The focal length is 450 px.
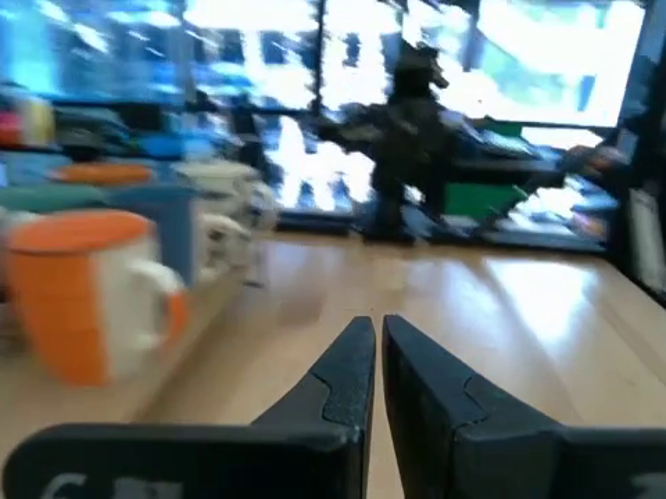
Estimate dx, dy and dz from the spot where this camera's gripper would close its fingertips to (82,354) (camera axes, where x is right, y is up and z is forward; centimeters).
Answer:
(-16.5, -4.5, 16.6)

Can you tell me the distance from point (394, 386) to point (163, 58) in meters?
3.59

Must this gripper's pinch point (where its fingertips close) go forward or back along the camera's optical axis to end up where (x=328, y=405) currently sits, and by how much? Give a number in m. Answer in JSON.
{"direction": "back", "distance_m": 0.047}

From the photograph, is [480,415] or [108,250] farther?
[108,250]

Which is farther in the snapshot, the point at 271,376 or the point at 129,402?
the point at 271,376

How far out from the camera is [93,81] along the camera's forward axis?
325.1cm

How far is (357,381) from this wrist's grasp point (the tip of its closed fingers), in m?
0.04

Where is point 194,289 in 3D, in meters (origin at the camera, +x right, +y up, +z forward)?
(-0.126, -0.036, 0.410)

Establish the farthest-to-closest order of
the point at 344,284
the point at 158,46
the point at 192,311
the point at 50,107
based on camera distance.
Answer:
the point at 158,46 → the point at 50,107 → the point at 344,284 → the point at 192,311

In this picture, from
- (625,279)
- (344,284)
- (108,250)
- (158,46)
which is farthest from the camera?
(158,46)

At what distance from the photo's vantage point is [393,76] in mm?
567

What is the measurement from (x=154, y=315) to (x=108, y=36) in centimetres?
354.8

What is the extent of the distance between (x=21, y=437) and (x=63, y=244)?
10.8 cm

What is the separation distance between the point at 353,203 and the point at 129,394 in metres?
0.63

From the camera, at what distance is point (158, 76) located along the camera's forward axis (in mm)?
3213

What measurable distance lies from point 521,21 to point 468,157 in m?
2.39

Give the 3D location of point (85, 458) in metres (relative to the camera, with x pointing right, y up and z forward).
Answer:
(-0.020, -0.017, 0.035)

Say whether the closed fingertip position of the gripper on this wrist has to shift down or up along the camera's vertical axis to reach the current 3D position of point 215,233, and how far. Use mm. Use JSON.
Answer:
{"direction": "up", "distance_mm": 35}

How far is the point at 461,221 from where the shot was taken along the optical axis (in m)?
0.81

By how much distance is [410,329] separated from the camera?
0.10m

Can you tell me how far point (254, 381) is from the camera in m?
0.38

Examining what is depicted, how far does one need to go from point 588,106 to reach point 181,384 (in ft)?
11.53

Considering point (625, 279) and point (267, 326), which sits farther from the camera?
point (625, 279)

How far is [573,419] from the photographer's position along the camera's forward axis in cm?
35.2

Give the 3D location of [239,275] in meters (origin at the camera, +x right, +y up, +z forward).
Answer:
(-0.098, -0.027, 0.471)

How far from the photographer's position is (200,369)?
1.283ft

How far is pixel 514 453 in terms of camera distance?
0.143 ft
